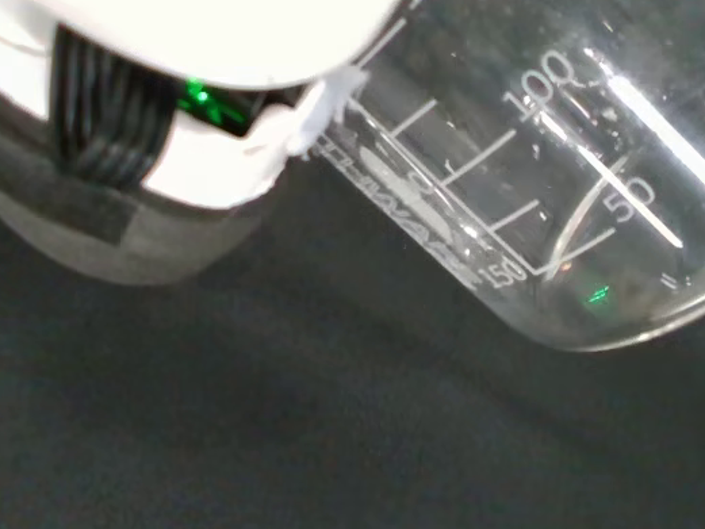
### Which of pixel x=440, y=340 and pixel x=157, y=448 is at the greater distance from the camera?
Pixel x=440, y=340

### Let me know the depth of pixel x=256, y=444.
25.7 cm

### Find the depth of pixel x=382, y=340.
27.8 cm

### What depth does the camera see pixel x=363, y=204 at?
28.0 cm

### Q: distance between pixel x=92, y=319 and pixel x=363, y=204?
9.6 cm

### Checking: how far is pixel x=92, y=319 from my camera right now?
24.3 cm

